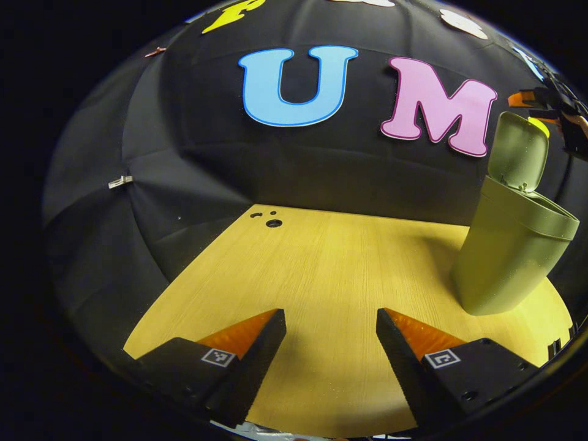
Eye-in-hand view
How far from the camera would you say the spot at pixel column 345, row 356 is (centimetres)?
22.6 cm
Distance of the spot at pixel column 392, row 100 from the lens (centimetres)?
38.8 cm
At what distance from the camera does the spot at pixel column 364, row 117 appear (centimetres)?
44.1 cm
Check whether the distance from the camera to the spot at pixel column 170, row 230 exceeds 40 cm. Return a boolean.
True
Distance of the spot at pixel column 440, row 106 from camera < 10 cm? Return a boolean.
False
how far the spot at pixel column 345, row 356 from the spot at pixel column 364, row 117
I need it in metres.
0.614 m
